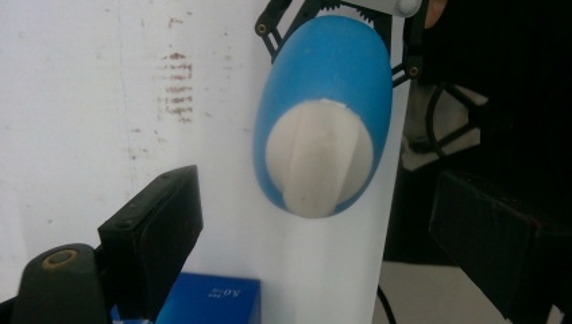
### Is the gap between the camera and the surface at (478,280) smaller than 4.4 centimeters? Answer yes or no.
no

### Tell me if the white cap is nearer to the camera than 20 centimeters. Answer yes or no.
yes

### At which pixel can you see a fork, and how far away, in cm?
I don't see the fork anywhere in the frame.

